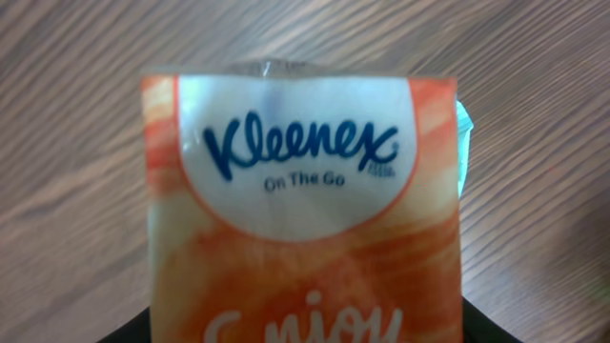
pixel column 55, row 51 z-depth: 20.5 cm.
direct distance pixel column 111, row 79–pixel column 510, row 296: 34.6 cm.
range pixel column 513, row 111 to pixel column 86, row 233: 32.8 cm.
